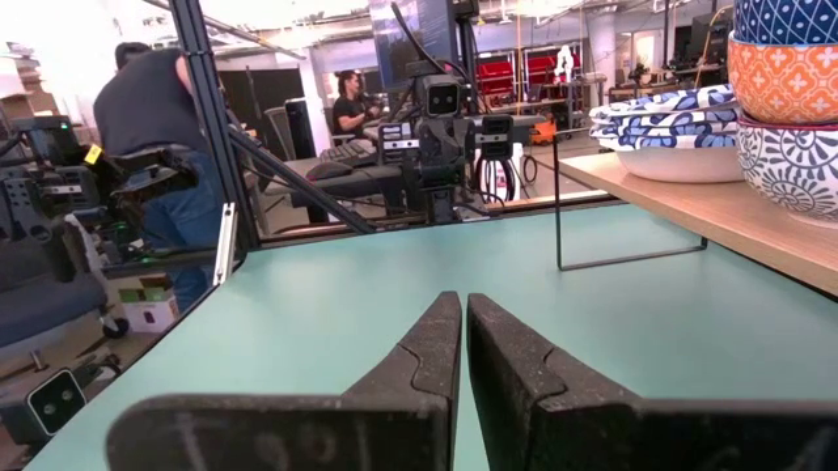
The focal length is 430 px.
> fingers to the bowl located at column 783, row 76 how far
8.7 inches
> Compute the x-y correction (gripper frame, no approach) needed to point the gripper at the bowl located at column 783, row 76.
right 6.6 inches, up 2.3 inches
